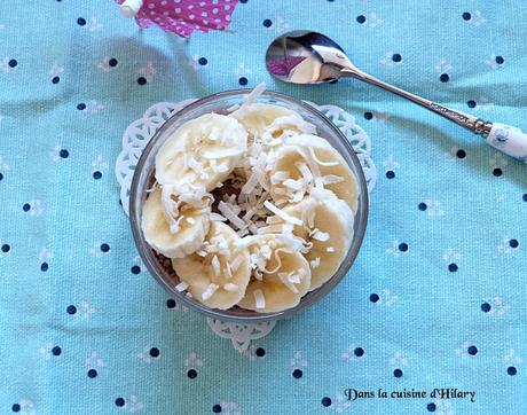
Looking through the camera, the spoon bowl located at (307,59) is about 50.4 cm away.
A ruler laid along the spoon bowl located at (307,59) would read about 3.7 cm.
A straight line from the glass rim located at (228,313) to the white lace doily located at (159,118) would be 8.7 cm long.
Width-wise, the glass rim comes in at 8.5 cm.
